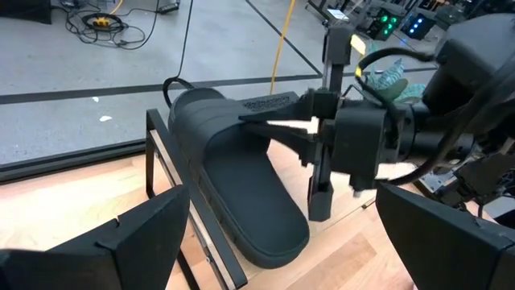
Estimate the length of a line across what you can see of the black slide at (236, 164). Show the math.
True size ≈ 17.3 cm
Edge pixels: (231, 100), (245, 257)
Apparent size = √((245 - 231)² + (257 - 100)²) = 158 px
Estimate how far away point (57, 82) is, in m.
1.55
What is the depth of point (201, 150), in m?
0.25
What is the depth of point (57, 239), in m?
0.32
